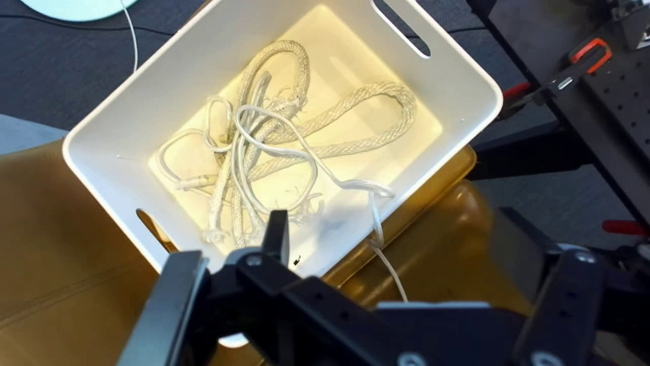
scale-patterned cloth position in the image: Not found.
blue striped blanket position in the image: Not visible.
